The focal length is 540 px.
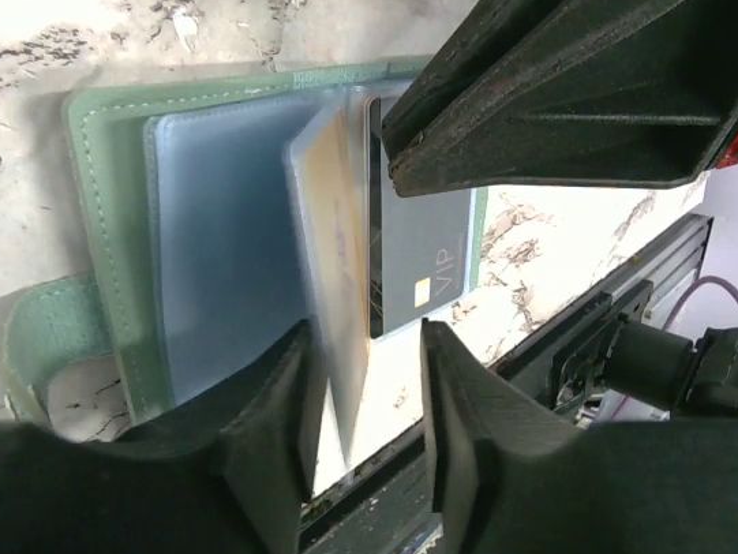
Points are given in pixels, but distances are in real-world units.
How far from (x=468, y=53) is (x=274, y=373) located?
0.291ft

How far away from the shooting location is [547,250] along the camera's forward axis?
0.318m

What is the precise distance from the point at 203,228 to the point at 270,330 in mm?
41

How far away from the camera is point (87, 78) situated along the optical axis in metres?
0.115

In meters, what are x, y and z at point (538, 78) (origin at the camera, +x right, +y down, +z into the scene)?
(0.037, -0.043, 0.112)

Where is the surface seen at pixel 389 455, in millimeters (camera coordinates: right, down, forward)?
(10, 86, 259)

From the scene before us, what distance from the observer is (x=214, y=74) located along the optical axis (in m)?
0.135

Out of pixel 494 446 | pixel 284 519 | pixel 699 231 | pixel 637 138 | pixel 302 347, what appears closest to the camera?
pixel 494 446

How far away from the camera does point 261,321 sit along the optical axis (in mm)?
154

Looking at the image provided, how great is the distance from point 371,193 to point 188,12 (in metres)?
0.074

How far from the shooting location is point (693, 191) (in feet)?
1.822

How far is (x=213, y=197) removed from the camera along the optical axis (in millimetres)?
129

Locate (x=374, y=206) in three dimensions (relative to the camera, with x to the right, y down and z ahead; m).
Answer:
(0.002, -0.023, 0.176)

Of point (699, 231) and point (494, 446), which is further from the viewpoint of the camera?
point (699, 231)

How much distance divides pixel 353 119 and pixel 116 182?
0.240 feet

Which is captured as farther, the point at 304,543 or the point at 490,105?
the point at 304,543

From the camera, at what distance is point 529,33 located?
0.373 ft

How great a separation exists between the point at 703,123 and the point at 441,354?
83 mm

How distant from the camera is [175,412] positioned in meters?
0.085

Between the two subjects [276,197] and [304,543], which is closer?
[276,197]

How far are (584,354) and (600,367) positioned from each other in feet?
0.130

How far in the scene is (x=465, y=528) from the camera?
72 mm

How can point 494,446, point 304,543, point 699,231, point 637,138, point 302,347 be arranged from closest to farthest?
point 494,446, point 302,347, point 637,138, point 304,543, point 699,231
